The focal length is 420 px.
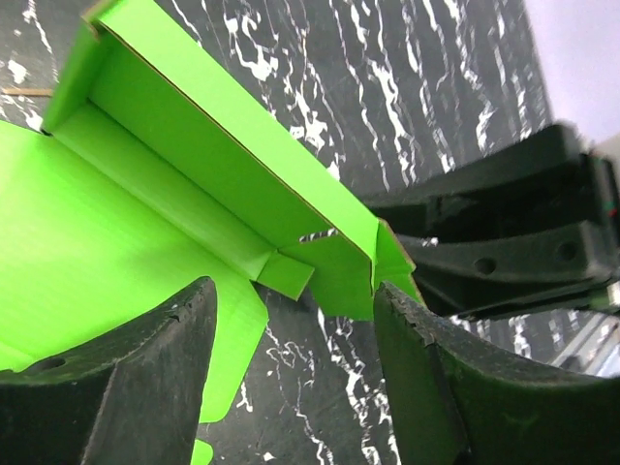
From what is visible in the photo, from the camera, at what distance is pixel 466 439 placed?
2.65 inches

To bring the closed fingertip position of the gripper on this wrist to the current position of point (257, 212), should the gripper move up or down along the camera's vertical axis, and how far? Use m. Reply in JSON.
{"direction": "up", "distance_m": 0.029}

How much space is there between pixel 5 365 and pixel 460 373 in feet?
0.544

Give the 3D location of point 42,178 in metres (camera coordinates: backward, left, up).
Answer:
(-0.172, 0.113, 0.023)

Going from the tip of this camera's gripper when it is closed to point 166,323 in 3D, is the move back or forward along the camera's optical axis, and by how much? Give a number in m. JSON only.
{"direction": "back", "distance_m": 0.052}

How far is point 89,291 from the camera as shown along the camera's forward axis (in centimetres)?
17.7

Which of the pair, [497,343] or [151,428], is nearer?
[151,428]

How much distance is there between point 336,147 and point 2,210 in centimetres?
20.1

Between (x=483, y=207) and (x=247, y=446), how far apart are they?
0.172 metres

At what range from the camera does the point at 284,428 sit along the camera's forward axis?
9.07 inches

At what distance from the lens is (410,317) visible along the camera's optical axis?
10.4 cm

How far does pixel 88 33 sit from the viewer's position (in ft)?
0.388

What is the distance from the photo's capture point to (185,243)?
210 mm

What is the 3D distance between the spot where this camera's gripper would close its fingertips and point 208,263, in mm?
82

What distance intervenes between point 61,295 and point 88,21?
109mm

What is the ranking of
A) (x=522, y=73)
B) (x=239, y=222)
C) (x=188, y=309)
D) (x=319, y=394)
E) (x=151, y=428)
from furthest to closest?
(x=522, y=73) > (x=319, y=394) > (x=239, y=222) > (x=188, y=309) > (x=151, y=428)

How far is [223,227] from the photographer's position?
0.222 metres

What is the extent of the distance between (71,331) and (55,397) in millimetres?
138

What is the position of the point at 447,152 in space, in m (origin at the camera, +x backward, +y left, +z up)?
(-0.397, -0.128, 0.075)

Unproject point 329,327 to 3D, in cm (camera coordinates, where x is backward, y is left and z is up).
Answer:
(-26.5, -1.2, -6.0)

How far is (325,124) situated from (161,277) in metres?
0.157

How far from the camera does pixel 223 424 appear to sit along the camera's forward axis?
208 millimetres

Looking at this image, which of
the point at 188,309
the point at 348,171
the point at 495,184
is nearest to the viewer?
the point at 188,309

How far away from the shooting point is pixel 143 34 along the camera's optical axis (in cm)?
12.5

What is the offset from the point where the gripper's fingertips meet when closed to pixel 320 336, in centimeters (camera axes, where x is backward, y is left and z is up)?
(-10.9, -1.2, -4.5)

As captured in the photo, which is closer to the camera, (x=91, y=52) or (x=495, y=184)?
(x=91, y=52)

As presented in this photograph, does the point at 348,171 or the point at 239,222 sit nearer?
the point at 239,222
